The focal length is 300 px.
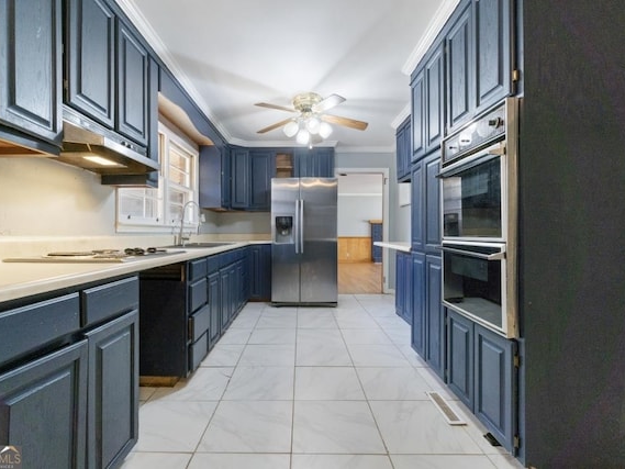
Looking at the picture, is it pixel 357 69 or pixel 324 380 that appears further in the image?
pixel 357 69

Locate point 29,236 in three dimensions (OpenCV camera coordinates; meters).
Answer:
(-1.47, 0.01, 1.51)

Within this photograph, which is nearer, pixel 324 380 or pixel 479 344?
pixel 479 344

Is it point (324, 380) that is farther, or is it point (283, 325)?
point (283, 325)

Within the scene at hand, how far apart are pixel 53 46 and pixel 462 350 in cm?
247

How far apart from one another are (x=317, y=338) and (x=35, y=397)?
2.24 metres

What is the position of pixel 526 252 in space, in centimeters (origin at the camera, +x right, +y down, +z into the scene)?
(87, 7, 126)

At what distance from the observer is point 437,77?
6.66 feet

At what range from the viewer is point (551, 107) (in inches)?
49.2

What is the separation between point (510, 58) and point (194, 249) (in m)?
2.27

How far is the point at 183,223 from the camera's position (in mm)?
3421

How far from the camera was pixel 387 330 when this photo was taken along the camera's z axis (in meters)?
3.08

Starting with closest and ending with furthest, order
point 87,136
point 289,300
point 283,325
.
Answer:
1. point 87,136
2. point 283,325
3. point 289,300

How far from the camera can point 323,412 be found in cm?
165

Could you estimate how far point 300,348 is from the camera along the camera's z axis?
254 cm

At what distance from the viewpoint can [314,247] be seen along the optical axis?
404 cm

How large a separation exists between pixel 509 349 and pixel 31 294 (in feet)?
5.57

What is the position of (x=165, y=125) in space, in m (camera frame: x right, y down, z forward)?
(-1.49, -1.10, 2.98)

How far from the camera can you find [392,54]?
93.5 inches

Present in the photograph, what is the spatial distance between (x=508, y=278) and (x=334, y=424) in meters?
1.10

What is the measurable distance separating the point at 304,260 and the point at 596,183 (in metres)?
3.12

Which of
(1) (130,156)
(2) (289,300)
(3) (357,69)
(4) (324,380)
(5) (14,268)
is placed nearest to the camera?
(5) (14,268)

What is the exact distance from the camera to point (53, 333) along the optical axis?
2.73 ft
